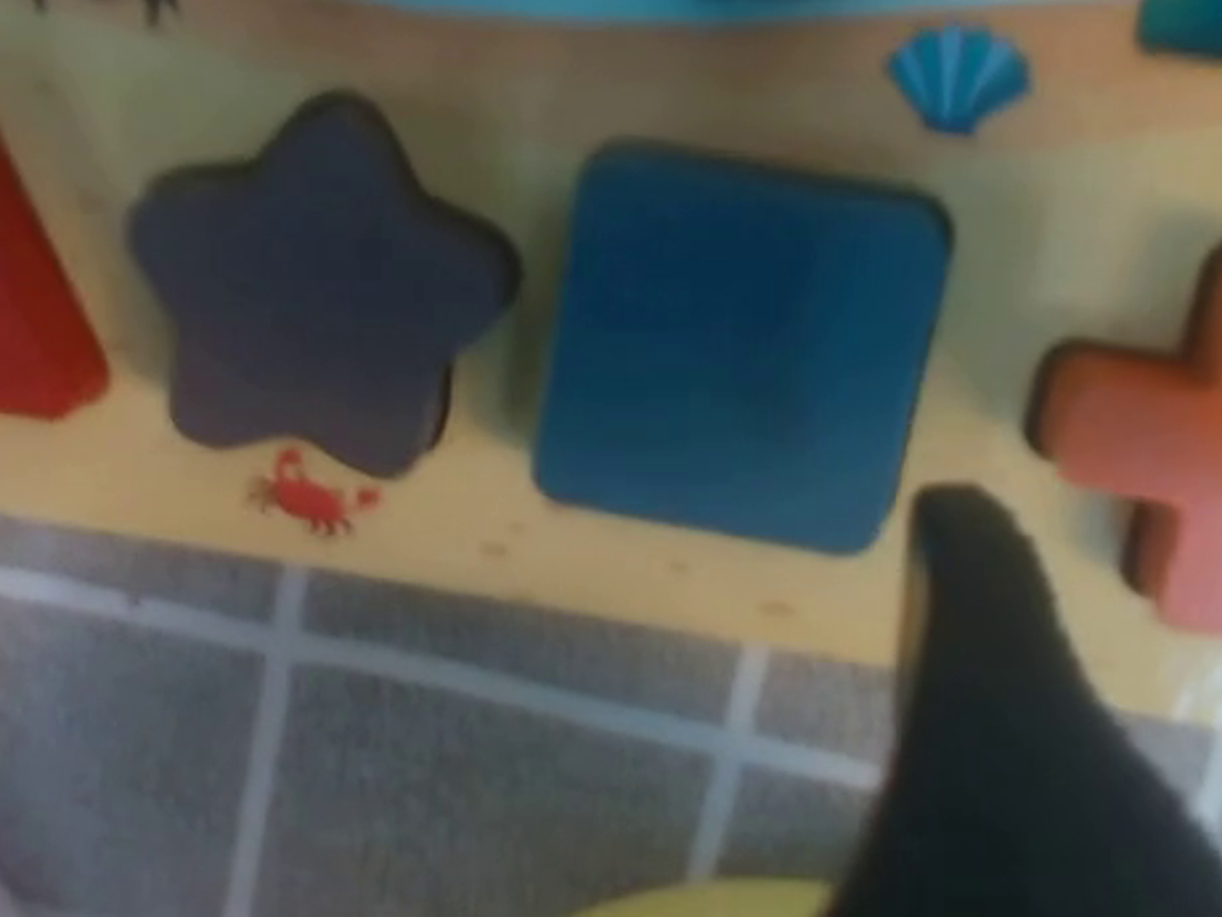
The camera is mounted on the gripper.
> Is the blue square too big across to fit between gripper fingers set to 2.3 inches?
No
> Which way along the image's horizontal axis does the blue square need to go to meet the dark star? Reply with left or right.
Left
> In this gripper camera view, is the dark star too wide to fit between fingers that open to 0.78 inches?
Yes
